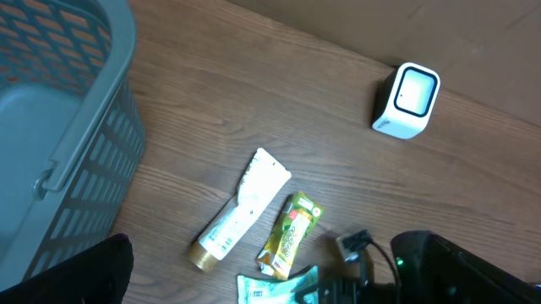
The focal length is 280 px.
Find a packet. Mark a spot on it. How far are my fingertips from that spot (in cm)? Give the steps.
Where the fingertips would meet: pixel (269, 250), depth ≈ 9.5 cm
Packet: pixel (299, 216), depth ≈ 44.0 cm
Forward = object depth - fingertip depth = 44.0 - 9.5 = 34.5 cm
Right of the fingertips ≈ 4.5 cm
Down from the fingertips ≈ 6.8 cm
Total distance = sqrt(forward^2 + right^2 + down^2) = sqrt(34.5^2 + 4.5^2 + 6.8^2) = 35.5 cm
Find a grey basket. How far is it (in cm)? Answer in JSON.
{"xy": [72, 132], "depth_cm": 19.0}
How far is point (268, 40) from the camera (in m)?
0.56
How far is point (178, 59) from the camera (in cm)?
51.6
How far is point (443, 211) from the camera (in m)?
0.55
